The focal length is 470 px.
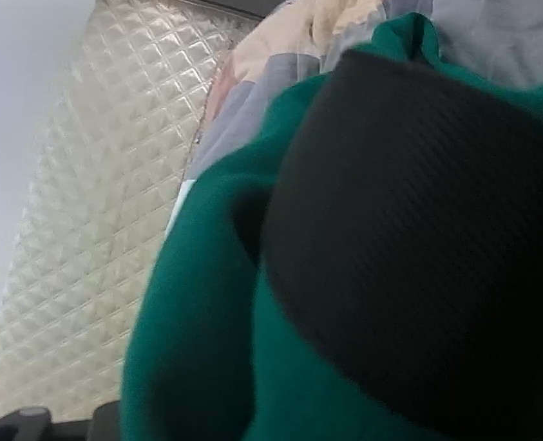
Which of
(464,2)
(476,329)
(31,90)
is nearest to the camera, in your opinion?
(476,329)

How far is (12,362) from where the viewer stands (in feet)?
3.44

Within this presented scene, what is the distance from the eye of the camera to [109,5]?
108.9cm

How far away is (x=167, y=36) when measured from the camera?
3.558ft

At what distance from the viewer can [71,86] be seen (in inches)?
42.42

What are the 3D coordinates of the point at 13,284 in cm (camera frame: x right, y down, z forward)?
(-63.7, 14.7, 105.8)

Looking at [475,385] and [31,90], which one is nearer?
[475,385]

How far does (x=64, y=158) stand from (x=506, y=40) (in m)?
1.09

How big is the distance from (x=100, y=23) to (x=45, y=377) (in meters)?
0.90

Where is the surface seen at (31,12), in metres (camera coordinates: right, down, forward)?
(-0.664, -0.608, 1.144)

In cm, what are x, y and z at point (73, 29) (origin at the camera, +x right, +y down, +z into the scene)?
(-52.7, -53.5, 115.7)

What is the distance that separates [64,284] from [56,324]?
0.10 metres

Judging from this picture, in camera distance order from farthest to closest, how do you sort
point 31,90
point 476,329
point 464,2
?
point 31,90 → point 464,2 → point 476,329

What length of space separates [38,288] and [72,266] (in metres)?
0.11

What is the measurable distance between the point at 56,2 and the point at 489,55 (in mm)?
1322

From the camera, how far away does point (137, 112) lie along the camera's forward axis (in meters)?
1.07

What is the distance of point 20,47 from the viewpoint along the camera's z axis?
3.744 feet

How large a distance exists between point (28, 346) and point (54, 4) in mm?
931

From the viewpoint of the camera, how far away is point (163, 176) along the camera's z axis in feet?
3.50

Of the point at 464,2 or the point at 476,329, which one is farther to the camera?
the point at 464,2

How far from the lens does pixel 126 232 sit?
1.06m

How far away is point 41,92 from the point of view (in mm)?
1148
